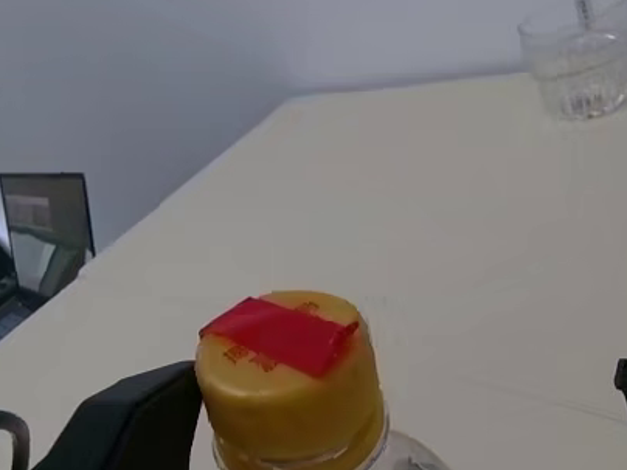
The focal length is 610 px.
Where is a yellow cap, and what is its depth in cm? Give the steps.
Position in the image: (294, 430)
Opposite edges: (206, 411), (376, 373)
Span in pixels = sqrt((376 - 206)**2 + (411 - 373)**2) = 174 px
Real span ~ 2.6 cm
Distance from the camera = focal length * real span / span in pixels = 610 * 2.6 / 174 = 9.1 cm
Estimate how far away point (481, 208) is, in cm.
43.9
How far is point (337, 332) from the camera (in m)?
0.091
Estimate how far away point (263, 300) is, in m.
0.096
